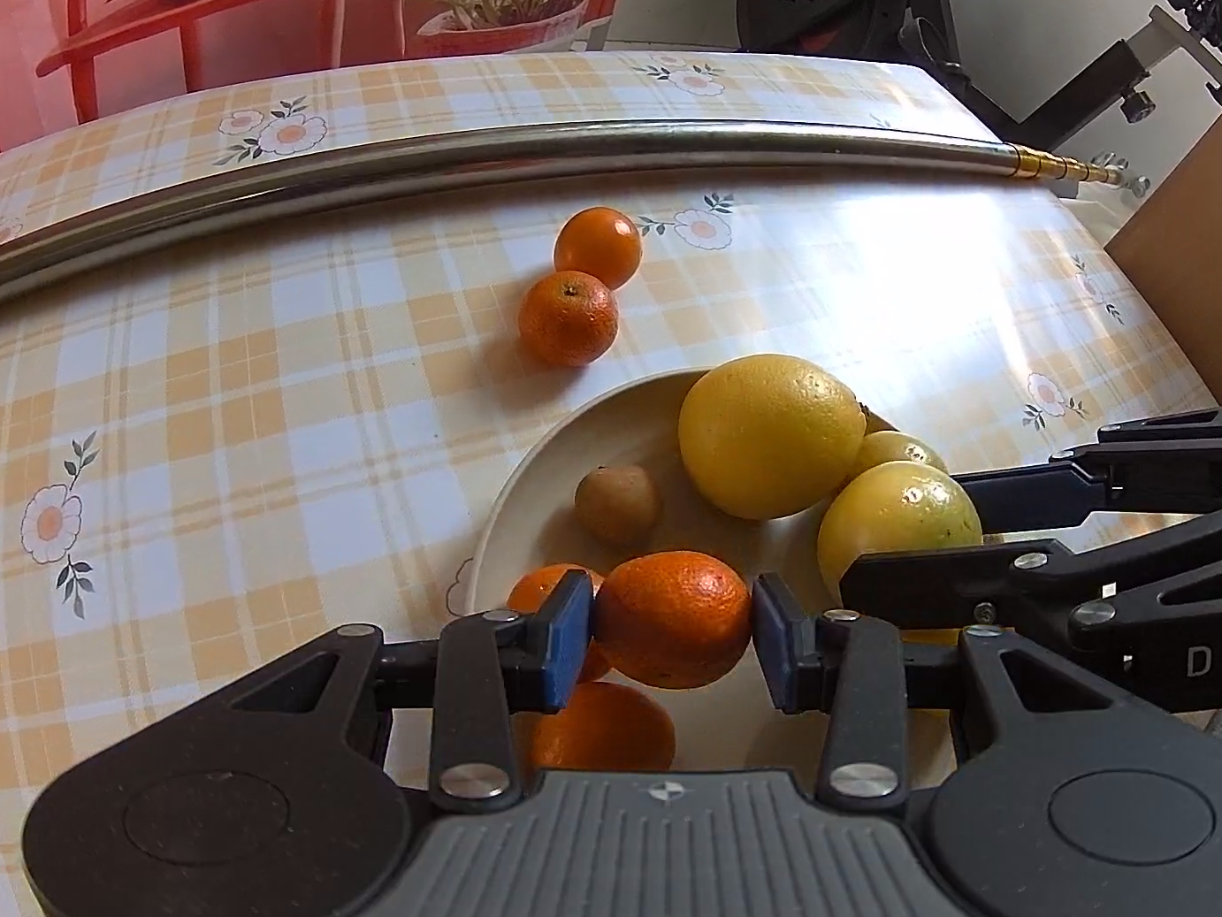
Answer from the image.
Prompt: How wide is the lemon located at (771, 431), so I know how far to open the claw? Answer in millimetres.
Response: ~60 millimetres

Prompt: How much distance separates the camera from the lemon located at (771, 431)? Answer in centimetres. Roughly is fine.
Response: ~20 centimetres

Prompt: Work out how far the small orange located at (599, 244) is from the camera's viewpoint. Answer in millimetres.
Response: ~258 millimetres

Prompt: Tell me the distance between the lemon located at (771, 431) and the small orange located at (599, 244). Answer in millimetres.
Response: ~111 millimetres

